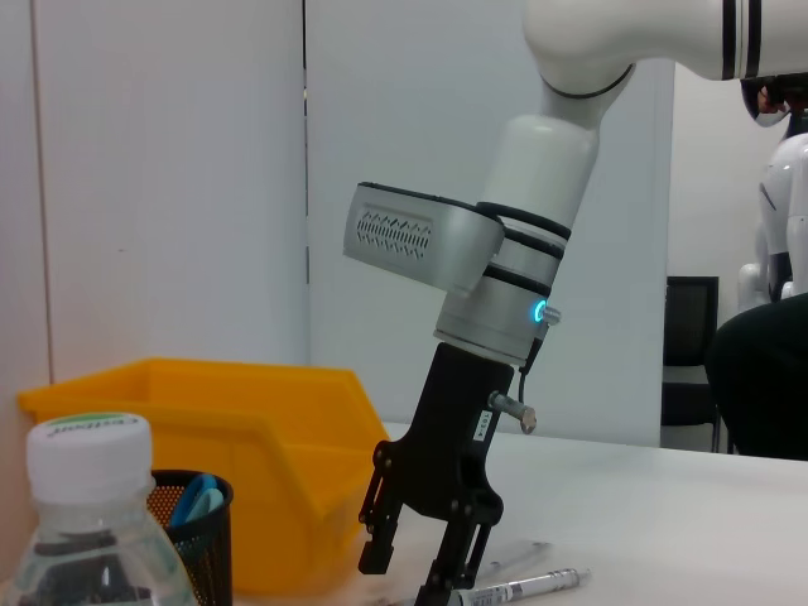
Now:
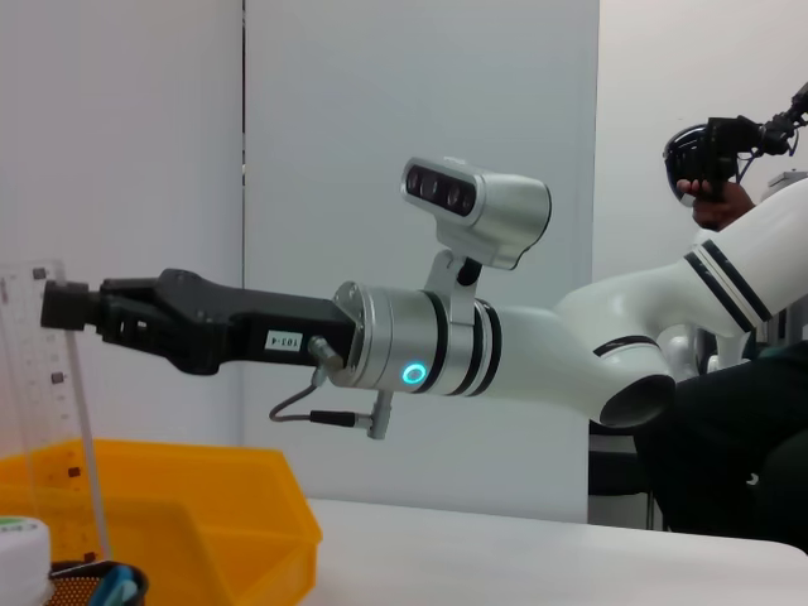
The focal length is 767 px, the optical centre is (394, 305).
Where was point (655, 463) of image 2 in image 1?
[726, 390]
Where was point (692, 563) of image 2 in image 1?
[769, 486]
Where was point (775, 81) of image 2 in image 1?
out of view
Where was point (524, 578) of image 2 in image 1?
[595, 498]
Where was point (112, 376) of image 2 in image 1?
[186, 299]
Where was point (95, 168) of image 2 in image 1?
[161, 89]
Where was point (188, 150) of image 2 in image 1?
[251, 71]
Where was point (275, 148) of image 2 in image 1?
[337, 67]
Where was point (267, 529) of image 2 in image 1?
[340, 445]
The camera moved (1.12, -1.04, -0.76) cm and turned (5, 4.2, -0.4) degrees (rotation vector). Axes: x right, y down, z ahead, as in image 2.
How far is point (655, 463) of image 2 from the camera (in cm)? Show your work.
Match in image 1: (726, 390)
Lens distortion: small
Corrected for the turn = (726, 390) rotated by (-5, -4.2, 0.4) degrees = (664, 457)
Disparity in x = 664 - 655 = 9 px, too small to triangulate
Depth ~ 124.8 cm
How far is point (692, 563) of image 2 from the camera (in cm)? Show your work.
Match in image 1: (769, 486)
Lens distortion: small
Corrected for the turn = (769, 486) rotated by (-5, -4.2, 0.4) degrees = (708, 554)
Disparity in x = 708 - 692 = 16 px
Pixels from centre = 708 - 394 = 314 px
Depth = (focal length * move right - pixels from centre * move ahead) / disparity = (767 * 1.12 - 314 * (-0.76)) / 16 = (859.04 - (-238.64)) / 16 = 1097.68 / 16 = 68.6 cm
